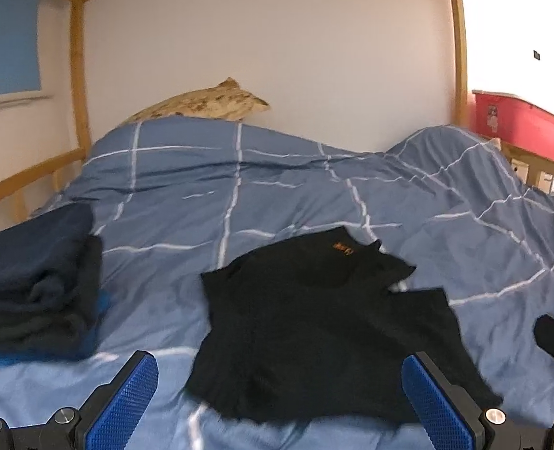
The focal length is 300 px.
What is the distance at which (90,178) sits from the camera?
0.84 m

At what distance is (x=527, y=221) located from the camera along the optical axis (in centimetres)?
58.2

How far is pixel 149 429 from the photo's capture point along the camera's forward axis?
215 millimetres

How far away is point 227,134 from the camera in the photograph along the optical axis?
37.48 inches

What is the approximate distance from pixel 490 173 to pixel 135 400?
42.23 inches

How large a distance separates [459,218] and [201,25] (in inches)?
50.92

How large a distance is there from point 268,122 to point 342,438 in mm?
1273

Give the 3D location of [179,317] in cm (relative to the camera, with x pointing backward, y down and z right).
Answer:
(-38.1, 12.5, -13.7)

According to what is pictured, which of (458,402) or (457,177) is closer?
(458,402)

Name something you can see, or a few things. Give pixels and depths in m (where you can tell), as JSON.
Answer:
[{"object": "red plastic bin", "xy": [519, 119]}, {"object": "tan patterned pillow", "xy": [205, 102], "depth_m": 0.962}, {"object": "small orange logo", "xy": [339, 247], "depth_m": 0.535}]

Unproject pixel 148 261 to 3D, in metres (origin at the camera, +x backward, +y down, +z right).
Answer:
(-0.516, 0.063, -0.242)

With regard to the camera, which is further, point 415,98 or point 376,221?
point 415,98

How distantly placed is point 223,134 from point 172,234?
1.564 ft

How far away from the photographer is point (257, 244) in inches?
22.10

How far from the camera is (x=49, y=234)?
283 mm

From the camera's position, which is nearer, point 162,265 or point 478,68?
point 162,265

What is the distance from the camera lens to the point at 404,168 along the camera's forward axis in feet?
3.27

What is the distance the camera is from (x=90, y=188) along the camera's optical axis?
84.1 centimetres
